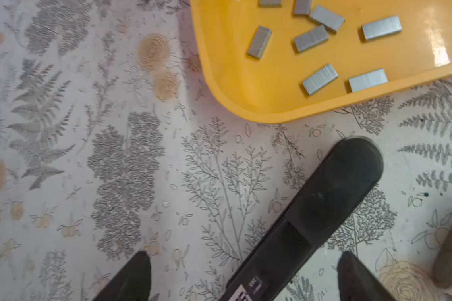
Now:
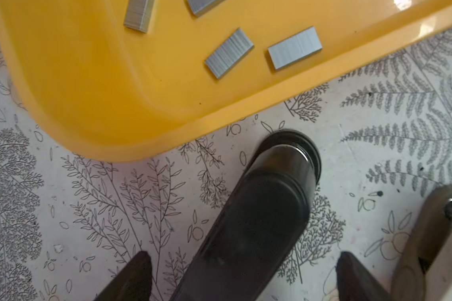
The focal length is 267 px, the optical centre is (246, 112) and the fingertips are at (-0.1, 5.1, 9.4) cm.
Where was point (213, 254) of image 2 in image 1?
[313, 190]
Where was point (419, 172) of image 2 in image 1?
out of view
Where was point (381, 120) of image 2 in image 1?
[429, 140]
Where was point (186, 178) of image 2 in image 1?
[273, 163]
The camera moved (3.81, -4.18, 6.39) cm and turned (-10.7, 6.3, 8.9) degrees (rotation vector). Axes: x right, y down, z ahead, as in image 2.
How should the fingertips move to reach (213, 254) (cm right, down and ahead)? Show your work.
Same point in image 1: (313, 190)
Lens distortion: small
Corrected for the turn = (313, 190) rotated by (10.7, -6.3, -8.9) degrees = (288, 129)
Parallax in y = 129 − 254 = -125 px
Pixels from centre = 129 − 112 = 17 px
Depth = (focal length × move down − pixels from centre × move ahead) ÷ parallax = (267 × (-4.18) − 17 × 6.39) ÷ (-125) = (-1116.06 − 108.63) ÷ (-125) = -1224.69 ÷ (-125) = 9.8 cm
Right of the camera ≈ -1.2 cm
Down from the camera ≈ 4.9 cm
From the fingertips = (right, down, depth) − fingertips = (-1.2, 4.9, 9.8) − (-0.1, 5.1, 9.4) = (-1.1, -0.2, 0.4) cm
Between the fingers? yes
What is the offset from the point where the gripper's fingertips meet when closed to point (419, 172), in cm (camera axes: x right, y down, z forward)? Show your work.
Same point in image 1: out of view, so can't triangulate
Depth ≈ 13.9 cm
Right of the camera ≈ 9.1 cm
Down from the camera ≈ 2.9 cm
From the fingertips = (right, down, depth) − fingertips = (9.1, 2.9, 13.9) − (-0.1, 5.1, 9.4) = (9.2, -2.2, 4.5) cm
Between the fingers? no
